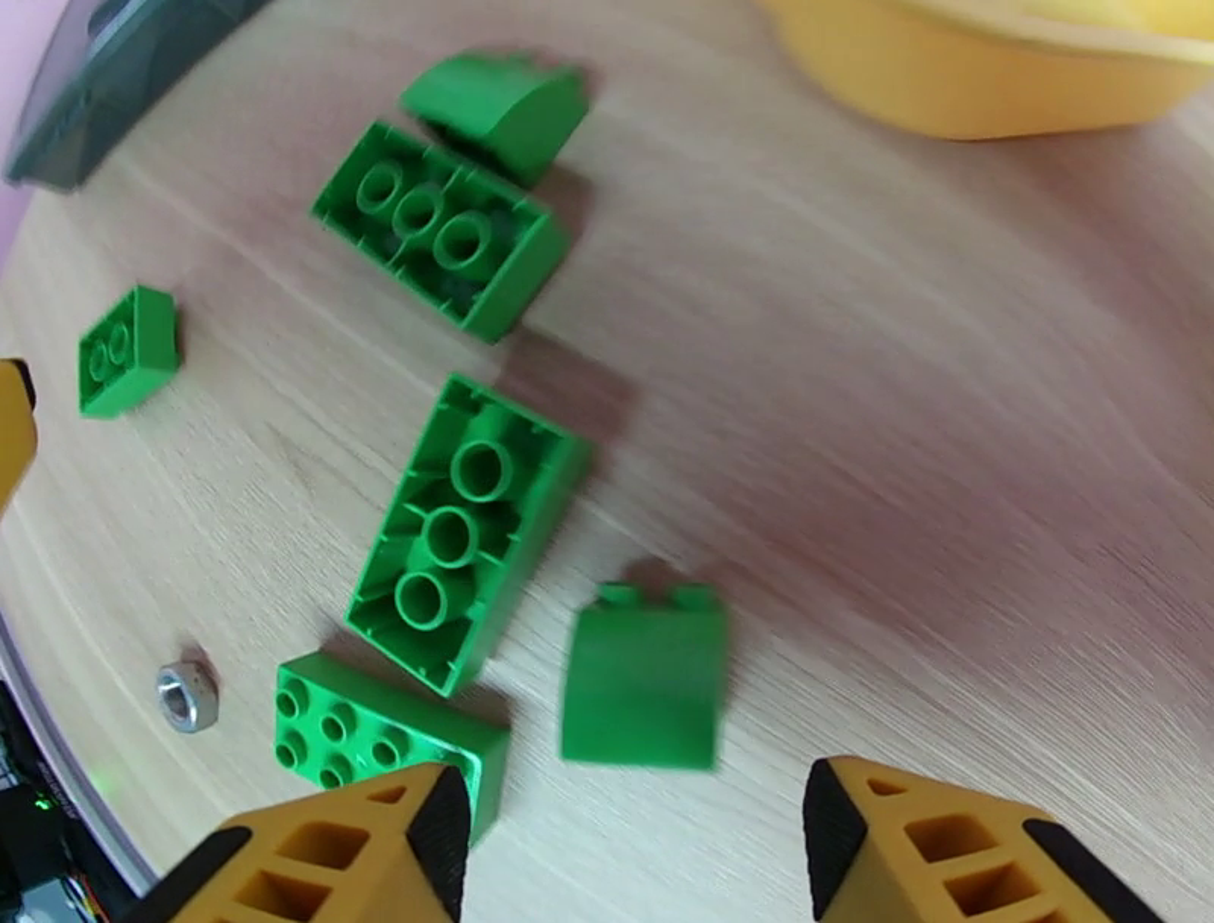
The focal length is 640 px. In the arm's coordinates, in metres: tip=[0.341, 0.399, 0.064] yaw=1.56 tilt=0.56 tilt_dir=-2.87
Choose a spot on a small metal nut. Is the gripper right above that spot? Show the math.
Small metal nut: pixel (187, 697)
Where the gripper would land: (661, 745)
Gap right in the picture ≈ -0.159 m
Gap up in the picture ≈ -0.018 m (measured parallel to the ground, though from here the point appears above the landing spot)
Picture right, in the arm's axes = (cos(yaw), sin(yaw)) = (cos(1.56), sin(1.56)) = (0.011, 1.000)
Picture up, in the arm's axes = (-sin(yaw), cos(yaw)) = (-1.000, 0.011)
Move = gap right × picture right + gap up × picture up = -0.159 × (0.011, 1.000) + (-0.018) × (-1.000, 0.011) = (0.016, -0.159) m
Goal = tip + move = (0.341, 0.399) + (0.016, -0.159) = (0.357, 0.240) m
Length of the move = √(0.016² + (-0.159)²) = 0.160 m
Lined up (within 0.02 m)? 0.160 ≥ 0.02, so no
